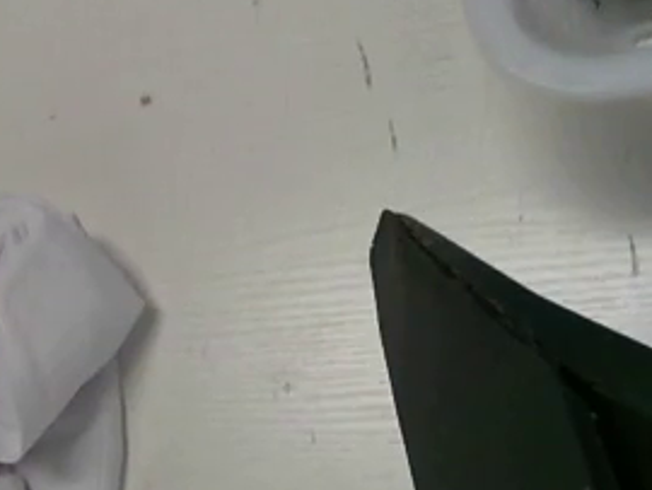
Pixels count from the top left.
[request] Hey, which is nearer the camera, the surface at column 636, row 290 or the surface at column 505, row 360? Tell me briefly.
[reply] The surface at column 505, row 360 is closer to the camera.
[request] Camera-wise, the surface at column 365, row 358 or the surface at column 25, row 32, which is closer? Tell me briefly.
[reply] The surface at column 365, row 358 sits closer.
[request] What is the depth value of the surface at column 208, row 404? Give it in cm. Tell me briefly.
[reply] Looks like 41.1 centimeters.
[request] Can you estimate how far the surface at column 636, row 290 is from the surface at column 208, row 404? Give it in cm. Tell me briefly.
[reply] Approximately 17.4 centimeters.
[request] How far is the surface at column 590, row 136 from the surface at column 25, row 32? Give it in cm. Tell me briefly.
[reply] It's about 29.6 centimeters.
[request] Give me the direct distance from the surface at column 172, row 259 to the surface at column 505, row 360. Give it in cm. Tell me briefly.
[reply] Around 34.2 centimeters, point to point.
[request] In this image, is the surface at column 590, row 136 over 70 centimeters away from the camera? True or false?
[reply] false
